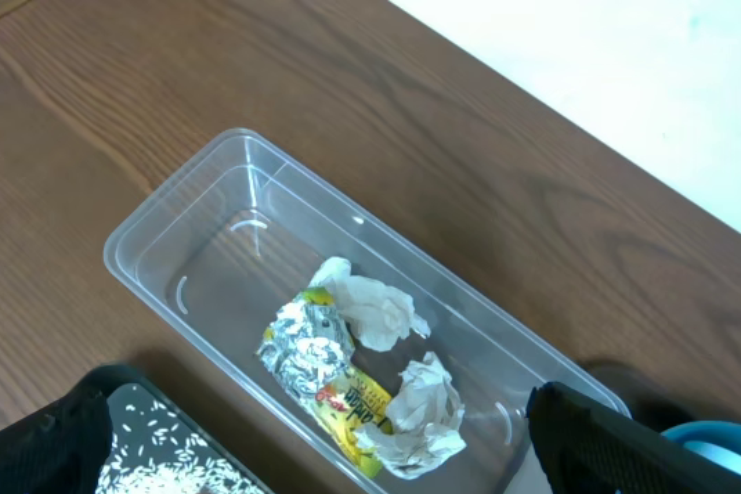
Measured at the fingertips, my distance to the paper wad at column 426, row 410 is 249 millimetres.
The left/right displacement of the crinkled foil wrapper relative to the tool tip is 7 millimetres to the left.
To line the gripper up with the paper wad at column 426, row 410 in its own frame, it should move 78 millimetres to the right and 169 millimetres down.
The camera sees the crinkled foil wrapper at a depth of 315 millimetres.
